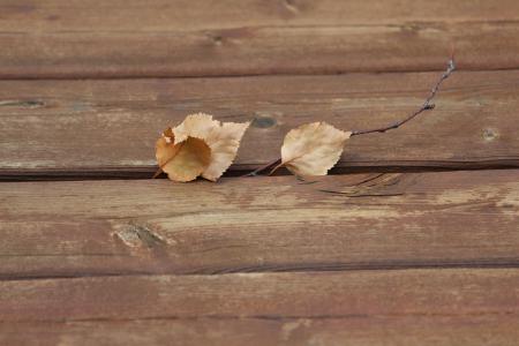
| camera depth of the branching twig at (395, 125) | 88.1 centimetres |
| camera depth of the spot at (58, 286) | 75.0 centimetres |
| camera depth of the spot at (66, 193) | 82.1 centimetres |
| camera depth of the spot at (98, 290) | 74.8 centimetres |
